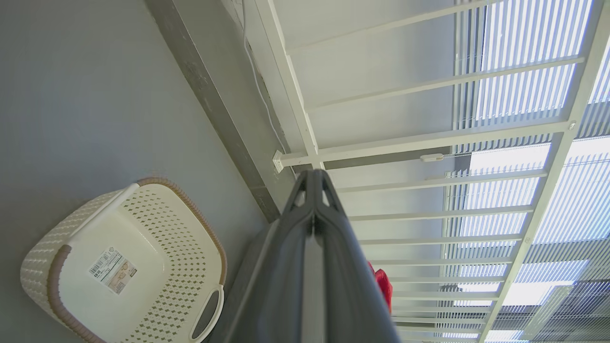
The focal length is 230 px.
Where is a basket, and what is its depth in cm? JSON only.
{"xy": [124, 270], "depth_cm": 43.5}
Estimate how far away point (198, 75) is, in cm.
64.6
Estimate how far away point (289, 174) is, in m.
1.104
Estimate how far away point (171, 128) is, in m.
0.590
